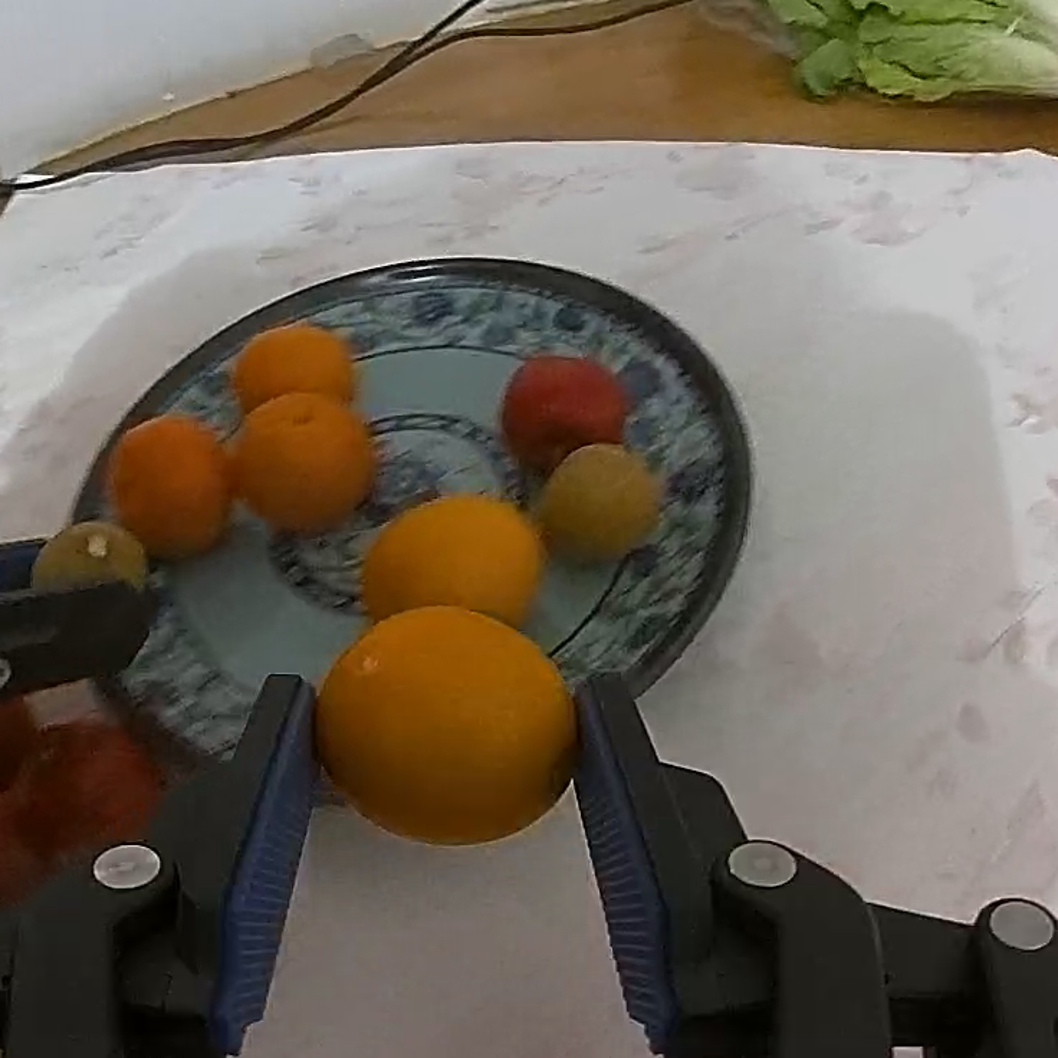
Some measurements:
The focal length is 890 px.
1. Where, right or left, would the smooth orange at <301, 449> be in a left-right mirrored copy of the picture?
right
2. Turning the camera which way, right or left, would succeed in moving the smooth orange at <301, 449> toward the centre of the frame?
left
